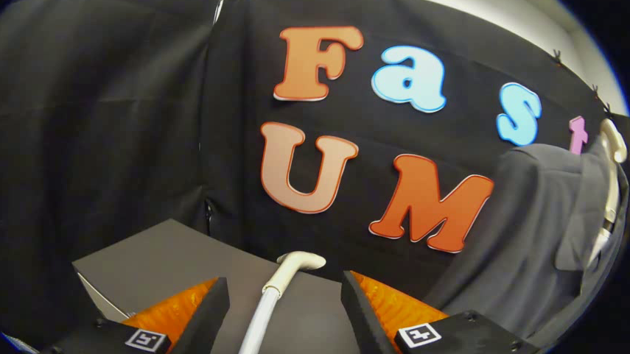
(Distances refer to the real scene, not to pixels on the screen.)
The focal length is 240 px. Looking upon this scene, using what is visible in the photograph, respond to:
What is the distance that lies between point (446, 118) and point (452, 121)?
0.086 feet

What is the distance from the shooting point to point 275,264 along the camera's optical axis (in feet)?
1.657

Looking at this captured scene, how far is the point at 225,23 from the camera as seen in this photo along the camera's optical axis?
0.772 m

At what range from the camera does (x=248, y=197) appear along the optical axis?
926 millimetres

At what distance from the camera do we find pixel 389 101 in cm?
73.1

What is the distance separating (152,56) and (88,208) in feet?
1.971

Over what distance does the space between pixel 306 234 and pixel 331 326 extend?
0.544 m

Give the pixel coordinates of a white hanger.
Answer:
(612, 141)

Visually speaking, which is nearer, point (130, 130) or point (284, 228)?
point (130, 130)

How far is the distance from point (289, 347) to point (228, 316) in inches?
4.72

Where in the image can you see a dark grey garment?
(533, 239)

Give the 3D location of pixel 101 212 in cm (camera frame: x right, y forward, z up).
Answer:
(-65.0, 51.8, -12.4)

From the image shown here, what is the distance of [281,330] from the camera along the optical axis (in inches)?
12.42

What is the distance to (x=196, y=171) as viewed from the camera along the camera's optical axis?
0.891 meters

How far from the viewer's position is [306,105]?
79.4 cm

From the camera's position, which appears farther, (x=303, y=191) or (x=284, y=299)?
(x=303, y=191)

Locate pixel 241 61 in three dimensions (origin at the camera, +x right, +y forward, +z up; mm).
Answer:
(-273, 812, 523)

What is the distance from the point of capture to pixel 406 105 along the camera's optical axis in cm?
71.9

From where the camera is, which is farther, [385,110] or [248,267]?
[385,110]
